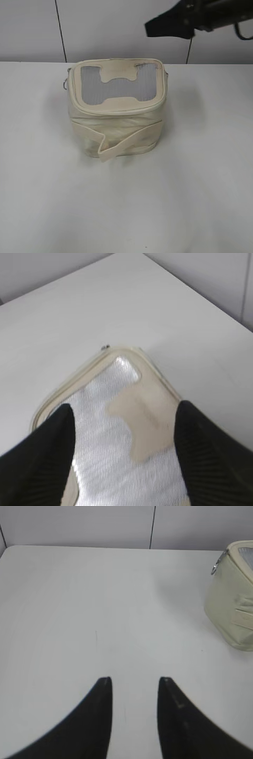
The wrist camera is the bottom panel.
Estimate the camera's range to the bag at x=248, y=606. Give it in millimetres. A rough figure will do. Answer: 410 mm
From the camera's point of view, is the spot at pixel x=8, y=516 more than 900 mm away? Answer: no
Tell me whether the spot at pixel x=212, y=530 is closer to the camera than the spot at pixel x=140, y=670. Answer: no
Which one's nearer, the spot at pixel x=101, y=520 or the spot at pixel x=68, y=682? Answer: the spot at pixel x=68, y=682
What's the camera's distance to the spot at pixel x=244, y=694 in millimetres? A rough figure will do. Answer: 400 mm
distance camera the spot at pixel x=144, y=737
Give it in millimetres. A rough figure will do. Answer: 350 mm
